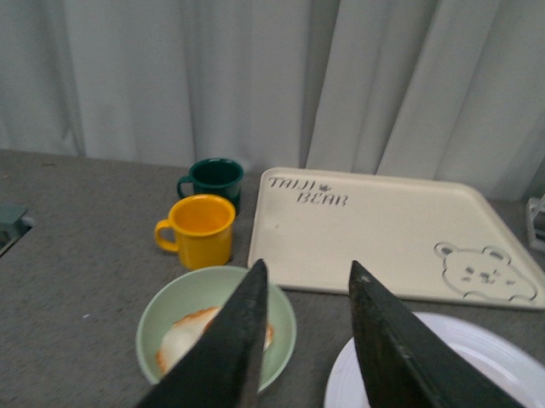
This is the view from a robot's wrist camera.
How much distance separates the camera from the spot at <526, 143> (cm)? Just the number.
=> 54.2
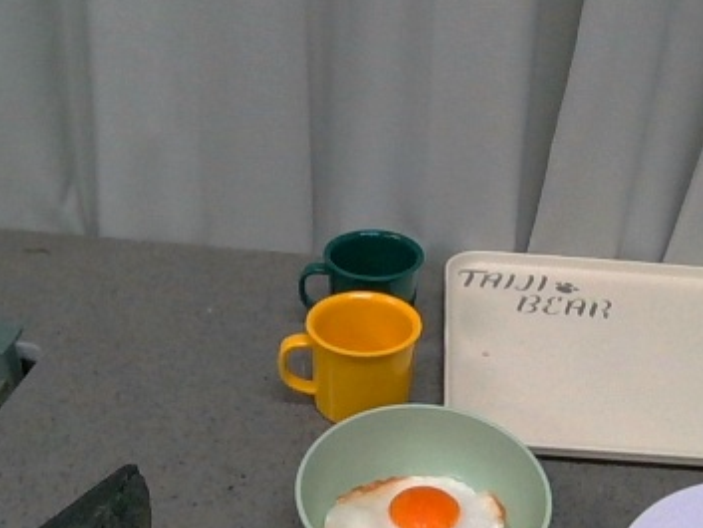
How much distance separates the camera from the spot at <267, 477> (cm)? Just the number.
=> 49.1
